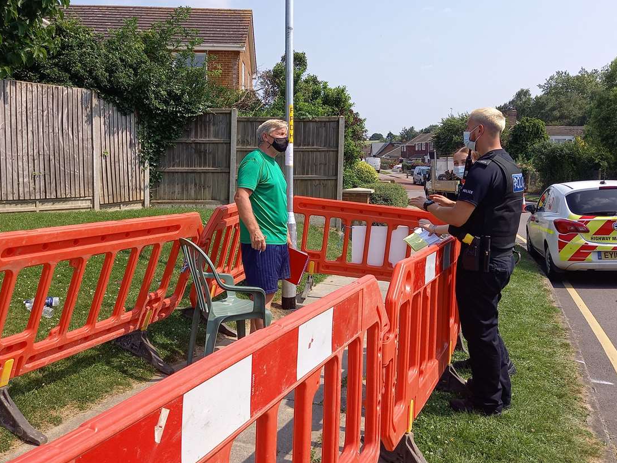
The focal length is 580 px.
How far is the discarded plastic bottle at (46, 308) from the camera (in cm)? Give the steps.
Edge pixels: (24, 304), (59, 300)
Real span ≈ 31.1 cm
Span in pixels = √((59 − 24)² + (304 − 300)²) = 35 px
Depth = focal length × real span / span in pixels = 580 × 31.1 / 35 = 515.4 cm
